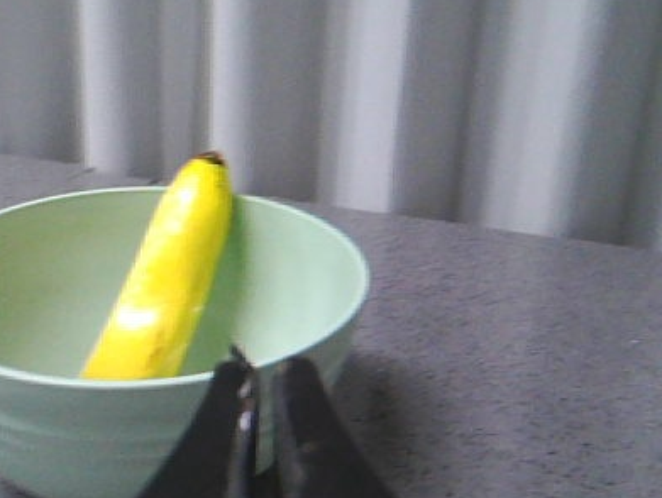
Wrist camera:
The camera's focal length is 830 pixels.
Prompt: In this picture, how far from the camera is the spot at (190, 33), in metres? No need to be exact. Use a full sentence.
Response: Relative to the camera, the spot at (190, 33) sits at a depth of 0.72 meters.

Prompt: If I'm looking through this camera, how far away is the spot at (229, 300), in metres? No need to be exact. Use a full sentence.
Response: From the lens, the spot at (229, 300) is about 0.45 meters away.

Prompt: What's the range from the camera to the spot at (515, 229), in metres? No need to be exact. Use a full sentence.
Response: The depth of the spot at (515, 229) is 0.71 meters.

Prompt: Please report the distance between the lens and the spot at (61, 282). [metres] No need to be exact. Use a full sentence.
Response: The estimated depth of the spot at (61, 282) from the camera is 0.43 meters.

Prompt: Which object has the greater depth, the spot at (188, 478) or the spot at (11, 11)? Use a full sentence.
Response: Of the spot at (188, 478) and the spot at (11, 11), the one sitting further away is the spot at (11, 11).

